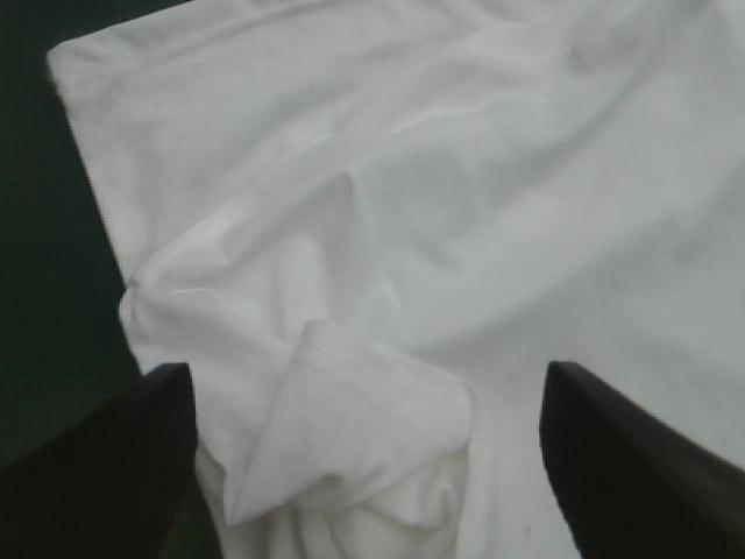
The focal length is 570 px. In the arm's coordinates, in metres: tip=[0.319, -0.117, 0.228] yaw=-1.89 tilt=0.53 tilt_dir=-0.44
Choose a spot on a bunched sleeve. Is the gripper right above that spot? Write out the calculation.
Bunched sleeve: pixel (350, 430)
Going straight down, the gripper lands at: (354, 374)
Gap right in the picture ≈ -0.002 m
Gap up in the picture ≈ -0.021 m
Picture right, in the arm's axes = (cos(yaw), sin(yaw)) = (cos(-1.89), sin(-1.89)) = (-0.314, -0.949)
Picture up, in the arm's axes = (-sin(yaw), cos(yaw)) = (0.949, -0.314)
Move = gap right × picture right + gap up × picture up = -0.002 × (-0.314, -0.949) + (-0.021) × (0.949, -0.314) = (-0.019, 0.008) m
Goal = tip + move = (0.319, -0.117) + (-0.019, 0.008) = (0.300, -0.109) m
Distance to move = √((-0.019)² + 0.008²) = 0.021 m
Lined up (within 0.02 m)? 0.021 ≥ 0.02, so no
